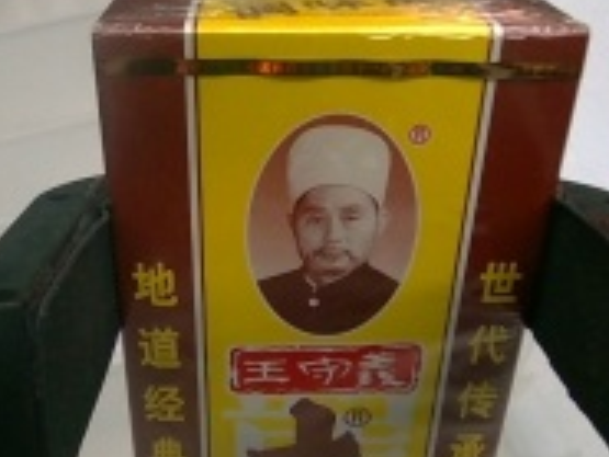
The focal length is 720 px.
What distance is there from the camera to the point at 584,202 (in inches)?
3.58

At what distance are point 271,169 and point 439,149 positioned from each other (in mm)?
20

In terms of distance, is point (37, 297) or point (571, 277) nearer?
point (37, 297)

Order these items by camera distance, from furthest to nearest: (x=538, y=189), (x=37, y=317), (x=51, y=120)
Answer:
(x=51, y=120)
(x=538, y=189)
(x=37, y=317)

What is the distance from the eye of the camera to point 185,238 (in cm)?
8.7

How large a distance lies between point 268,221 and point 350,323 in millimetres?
19

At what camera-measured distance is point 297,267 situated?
9.0 cm

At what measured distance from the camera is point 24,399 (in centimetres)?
6.7

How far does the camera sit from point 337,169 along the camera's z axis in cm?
8.4

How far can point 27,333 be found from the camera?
6.6 cm

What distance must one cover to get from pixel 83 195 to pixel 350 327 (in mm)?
38

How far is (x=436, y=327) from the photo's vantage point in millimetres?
96

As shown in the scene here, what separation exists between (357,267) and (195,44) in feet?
0.112

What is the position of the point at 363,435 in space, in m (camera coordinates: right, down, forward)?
(0.008, 0.029, 0.104)

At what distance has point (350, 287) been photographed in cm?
9.2

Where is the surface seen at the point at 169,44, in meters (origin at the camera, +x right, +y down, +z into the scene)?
(-0.015, -0.020, 0.077)

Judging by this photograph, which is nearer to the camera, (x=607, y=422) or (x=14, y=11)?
(x=607, y=422)

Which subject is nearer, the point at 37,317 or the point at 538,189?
the point at 37,317

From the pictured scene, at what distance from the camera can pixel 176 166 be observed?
0.083 metres

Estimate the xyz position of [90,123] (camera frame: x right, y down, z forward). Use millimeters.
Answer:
(-71, -35, 232)

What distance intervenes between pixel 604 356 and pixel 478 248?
0.061 feet

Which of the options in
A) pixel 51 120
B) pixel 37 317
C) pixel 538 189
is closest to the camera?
pixel 37 317
